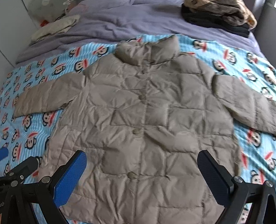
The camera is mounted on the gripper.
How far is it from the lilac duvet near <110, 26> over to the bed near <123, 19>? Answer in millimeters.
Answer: 95
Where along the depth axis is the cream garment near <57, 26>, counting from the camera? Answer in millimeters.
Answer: 685
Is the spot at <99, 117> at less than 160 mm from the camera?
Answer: No.
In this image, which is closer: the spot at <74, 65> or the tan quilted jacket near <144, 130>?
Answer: tan quilted jacket near <144, 130>
